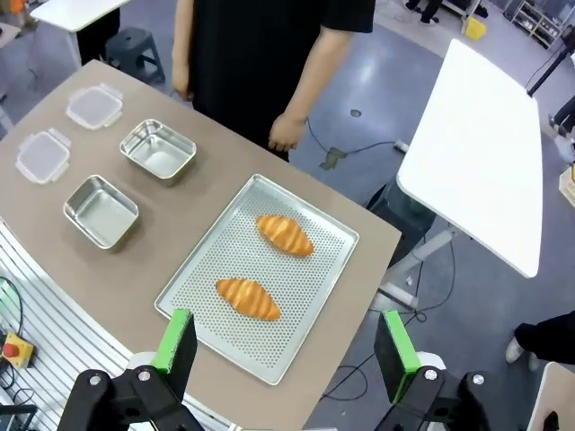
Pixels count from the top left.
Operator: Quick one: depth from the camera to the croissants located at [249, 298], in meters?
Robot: about 0.639 meters
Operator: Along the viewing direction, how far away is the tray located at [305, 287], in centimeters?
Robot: about 71.6 centimeters
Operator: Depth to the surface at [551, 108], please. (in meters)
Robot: about 3.062 meters
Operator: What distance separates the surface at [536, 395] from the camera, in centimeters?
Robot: about 151.3 centimeters
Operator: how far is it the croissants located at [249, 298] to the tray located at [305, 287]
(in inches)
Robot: about 5.5 inches
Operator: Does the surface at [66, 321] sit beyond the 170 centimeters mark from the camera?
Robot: nope
